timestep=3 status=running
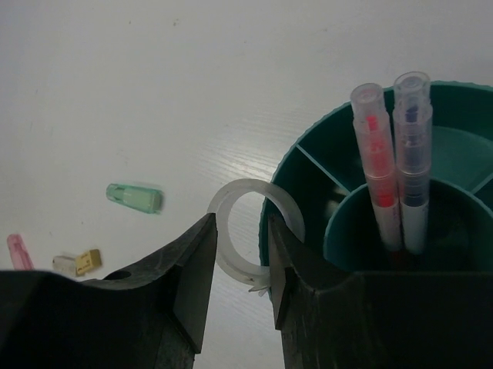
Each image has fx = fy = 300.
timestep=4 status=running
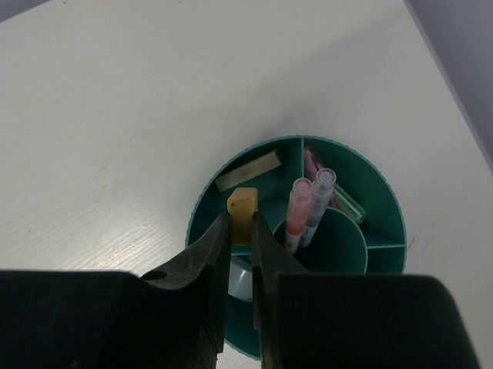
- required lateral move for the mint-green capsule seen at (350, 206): Right.
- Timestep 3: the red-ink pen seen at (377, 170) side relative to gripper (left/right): Right.
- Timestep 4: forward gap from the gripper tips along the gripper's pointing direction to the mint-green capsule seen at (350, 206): 6.3 cm.
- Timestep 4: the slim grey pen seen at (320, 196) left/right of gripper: Right.
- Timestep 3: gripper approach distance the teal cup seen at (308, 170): 3.8 cm.
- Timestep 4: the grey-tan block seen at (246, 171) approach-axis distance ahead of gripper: 7.2 cm.
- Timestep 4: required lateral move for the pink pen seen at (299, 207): Right.
